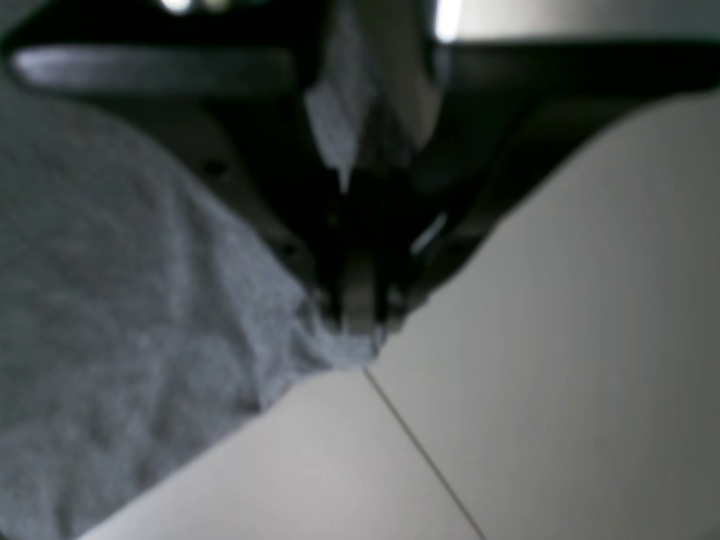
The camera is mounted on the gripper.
[request] Camera distance of the point at (181, 193)?
[reply] 185 mm
[request] In terms of distance to the camera, which is greater: the point at (28, 198) or the point at (613, 508)?
[reply] The point at (613, 508)
[request] Depth estimate for the point at (213, 490), please.
[reply] 218 mm
[request] Estimate how far from the lens the point at (118, 247) is.
[reply] 192 mm
